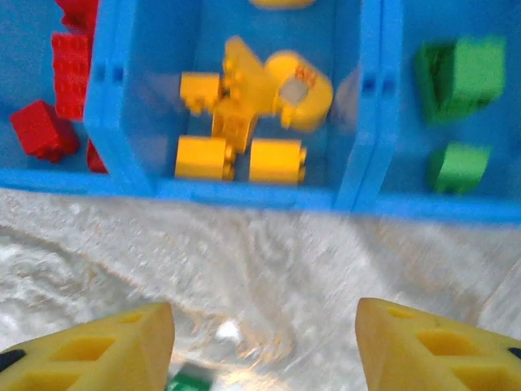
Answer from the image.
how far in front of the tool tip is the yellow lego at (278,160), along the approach approx. 16.6 cm
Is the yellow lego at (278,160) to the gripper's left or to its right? right
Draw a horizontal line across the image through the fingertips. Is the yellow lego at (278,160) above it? yes
